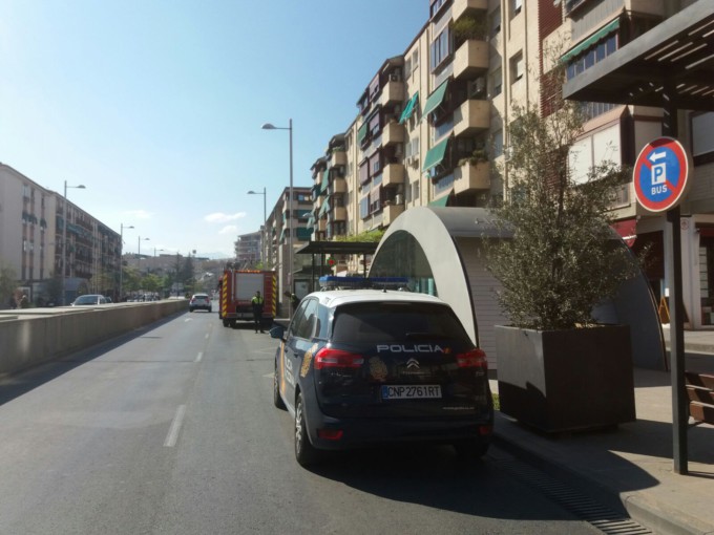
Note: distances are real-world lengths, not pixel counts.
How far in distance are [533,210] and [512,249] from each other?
0.52 metres

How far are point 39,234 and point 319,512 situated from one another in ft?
277

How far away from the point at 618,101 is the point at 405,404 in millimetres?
3725

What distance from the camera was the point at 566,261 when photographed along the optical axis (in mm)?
6441

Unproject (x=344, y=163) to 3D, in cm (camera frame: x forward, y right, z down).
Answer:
(6112, -124, -1072)

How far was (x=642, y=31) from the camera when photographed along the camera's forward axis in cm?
1808

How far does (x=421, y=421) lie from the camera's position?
200 inches

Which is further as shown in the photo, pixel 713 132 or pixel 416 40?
pixel 416 40

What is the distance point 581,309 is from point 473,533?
3.30 m

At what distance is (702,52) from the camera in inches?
195

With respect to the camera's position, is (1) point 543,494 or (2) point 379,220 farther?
(2) point 379,220

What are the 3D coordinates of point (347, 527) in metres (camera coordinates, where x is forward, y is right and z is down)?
(4.09, -0.07, 1.78)

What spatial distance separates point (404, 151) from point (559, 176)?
36251 millimetres

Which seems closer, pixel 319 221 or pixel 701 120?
pixel 701 120

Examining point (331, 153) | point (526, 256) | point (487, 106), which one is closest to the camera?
point (526, 256)

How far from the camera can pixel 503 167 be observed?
764 cm

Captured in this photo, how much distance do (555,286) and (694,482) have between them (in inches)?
93.8

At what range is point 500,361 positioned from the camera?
6.98 meters

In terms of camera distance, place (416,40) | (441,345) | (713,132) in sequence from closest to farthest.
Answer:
(441,345), (713,132), (416,40)

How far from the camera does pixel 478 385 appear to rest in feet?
17.4

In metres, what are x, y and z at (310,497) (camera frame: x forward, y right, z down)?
(4.70, -0.37, 1.82)

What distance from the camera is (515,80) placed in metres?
27.4

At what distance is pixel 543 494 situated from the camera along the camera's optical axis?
191 inches
